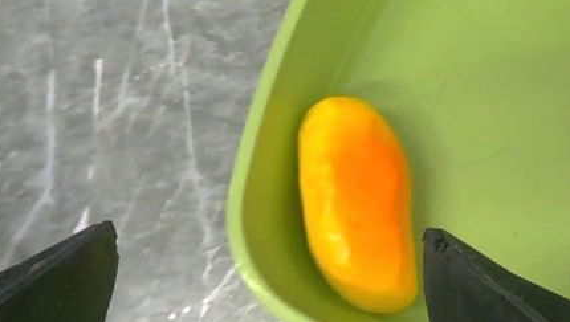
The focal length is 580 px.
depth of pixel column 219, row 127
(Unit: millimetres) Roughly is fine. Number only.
383
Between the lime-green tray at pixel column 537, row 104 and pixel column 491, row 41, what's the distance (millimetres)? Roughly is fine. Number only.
47
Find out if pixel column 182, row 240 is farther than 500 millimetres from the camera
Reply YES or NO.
NO
